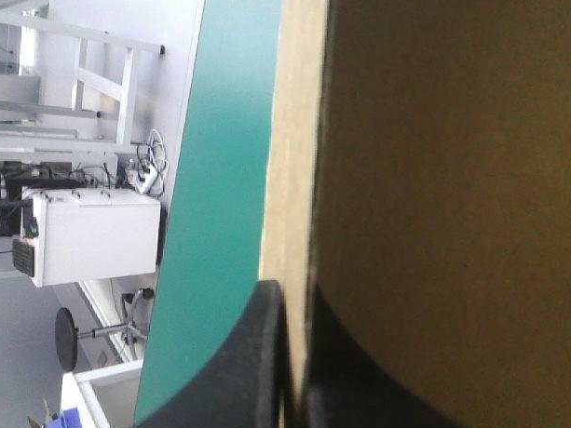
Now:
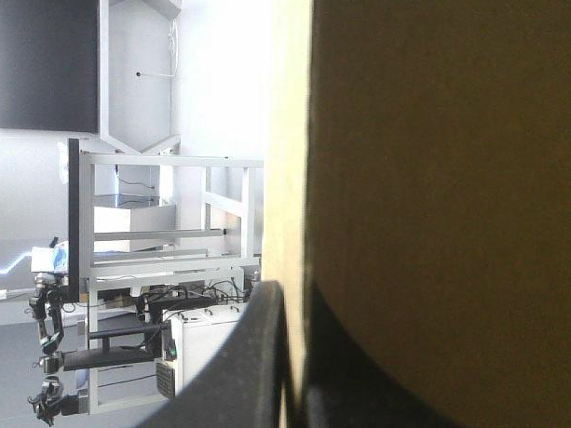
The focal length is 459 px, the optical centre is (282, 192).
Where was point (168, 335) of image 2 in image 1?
[28, 213]
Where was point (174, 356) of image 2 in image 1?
[35, 234]
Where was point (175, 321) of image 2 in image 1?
[38, 200]
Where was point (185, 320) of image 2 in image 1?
[50, 200]
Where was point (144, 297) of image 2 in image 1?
[0, 172]
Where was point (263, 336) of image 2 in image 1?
on the gripper
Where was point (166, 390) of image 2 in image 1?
[24, 266]
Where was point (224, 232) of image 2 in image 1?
[98, 114]
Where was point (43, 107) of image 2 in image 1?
out of view
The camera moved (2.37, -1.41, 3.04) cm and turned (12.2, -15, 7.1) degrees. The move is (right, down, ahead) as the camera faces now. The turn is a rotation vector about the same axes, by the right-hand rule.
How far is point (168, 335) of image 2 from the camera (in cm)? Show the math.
In image 1: (28, 213)
Lens distortion: small
Without the rotation = (28, 213) rotated by (-12.2, 15, -7.1) degrees = (172, 329)
Shift in y = 329 - 335 = -6 px, too small to triangulate
Depth by eye ≈ 266.2 cm
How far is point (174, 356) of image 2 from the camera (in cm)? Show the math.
In image 1: (35, 234)
Lens distortion: small
Without the rotation = (35, 234) rotated by (-12.2, 15, -7.1) degrees = (178, 349)
Shift in y = 349 - 356 = -7 px, too small to triangulate
Depth by eye ≈ 252.8 cm
